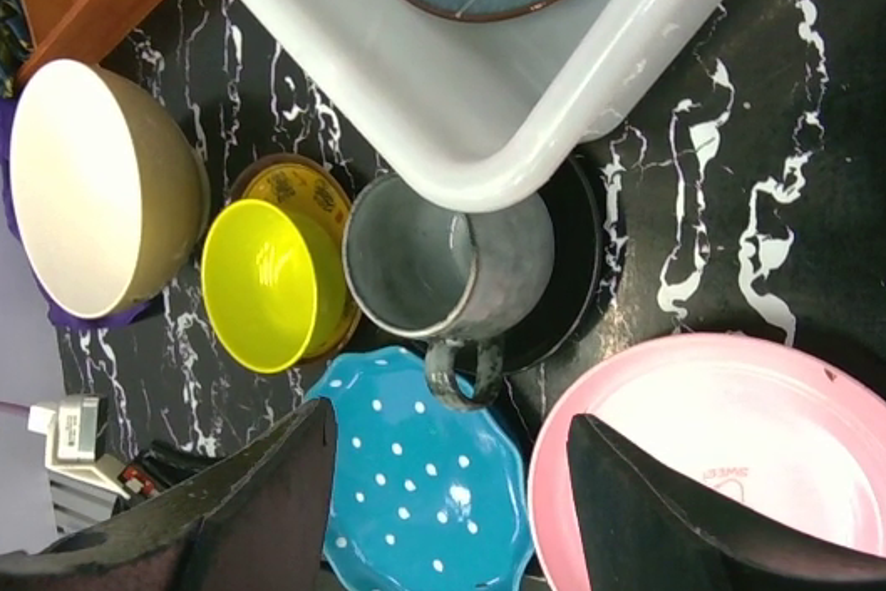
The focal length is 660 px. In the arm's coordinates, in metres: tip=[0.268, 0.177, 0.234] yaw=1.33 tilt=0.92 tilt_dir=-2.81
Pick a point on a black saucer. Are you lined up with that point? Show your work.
Black saucer: pixel (570, 200)
Where the gripper would land, going straight down: (689, 333)
Gap right in the picture ≈ -0.066 m
Gap up in the picture ≈ 0.064 m
Picture right, in the arm's axes = (cos(yaw), sin(yaw)) = (cos(1.33), sin(1.33)) = (0.238, 0.971)
Picture up, in the arm's axes = (-sin(yaw), cos(yaw)) = (-0.971, 0.238)
Move = gap right * picture right + gap up * picture up = -0.066 * (0.238, 0.971) + 0.064 * (-0.971, 0.238) = (-0.078, -0.049) m
Goal = tip + move = (0.268, 0.177) + (-0.078, -0.049) = (0.190, 0.128) m
Distance to move = sqrt((-0.078)^2 + (-0.049)^2) = 0.092 m
Lined up (within 0.02 m)? 0.092 >= 0.02, so no
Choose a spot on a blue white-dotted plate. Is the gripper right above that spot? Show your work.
Blue white-dotted plate: pixel (429, 534)
Where the gripper would land, going straight down: (689, 333)
Gap right in the picture ≈ -0.170 m
Gap up in the picture ≈ -0.150 m
Picture right, in the arm's axes = (cos(yaw), sin(yaw)) = (cos(1.33), sin(1.33)) = (0.238, 0.971)
Picture up, in the arm's axes = (-sin(yaw), cos(yaw)) = (-0.971, 0.238)
Move = gap right * picture right + gap up * picture up = -0.170 * (0.238, 0.971) + (-0.150) * (-0.971, 0.238) = (0.105, -0.201) m
Goal = tip + move = (0.268, 0.177) + (0.105, -0.201) = (0.373, -0.024) m
Distance to move = sqrt(0.105^2 + (-0.201)^2) = 0.227 m
Lined up (within 0.02 m)? 0.227 >= 0.02, so no
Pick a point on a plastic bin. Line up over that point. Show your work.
Plastic bin: pixel (473, 107)
Where the gripper would land, going straight down: (689, 333)
Gap right in the picture ≈ -0.088 m
Gap up in the picture ≈ 0.103 m
Picture right, in the arm's axes = (cos(yaw), sin(yaw)) = (cos(1.33), sin(1.33)) = (0.238, 0.971)
Picture up, in the arm's axes = (-sin(yaw), cos(yaw)) = (-0.971, 0.238)
Move = gap right * picture right + gap up * picture up = -0.088 * (0.238, 0.971) + 0.103 * (-0.971, 0.238) = (-0.121, -0.061) m
Goal = tip + move = (0.268, 0.177) + (-0.121, -0.061) = (0.147, 0.116) m
Distance to move = sqrt((-0.121)^2 + (-0.061)^2) = 0.136 m
Lined up to begin with (within 0.02 m)? 0.136 >= 0.02, so no
